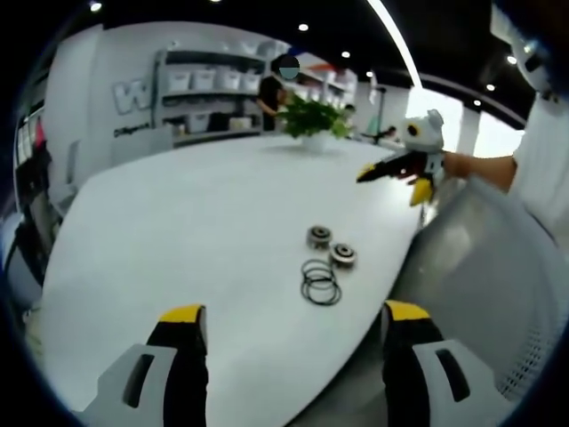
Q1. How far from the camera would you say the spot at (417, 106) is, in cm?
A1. approx. 340.6 cm

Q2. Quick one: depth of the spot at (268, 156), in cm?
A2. approx. 80.0 cm

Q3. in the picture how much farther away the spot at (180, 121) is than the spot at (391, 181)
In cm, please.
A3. approx. 133.0 cm

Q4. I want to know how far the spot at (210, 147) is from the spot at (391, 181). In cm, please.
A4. approx. 94.3 cm

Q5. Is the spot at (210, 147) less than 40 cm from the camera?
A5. no

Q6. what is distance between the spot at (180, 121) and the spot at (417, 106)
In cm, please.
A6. approx. 523.2 cm

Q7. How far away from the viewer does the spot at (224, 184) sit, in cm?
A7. approx. 48.4 cm

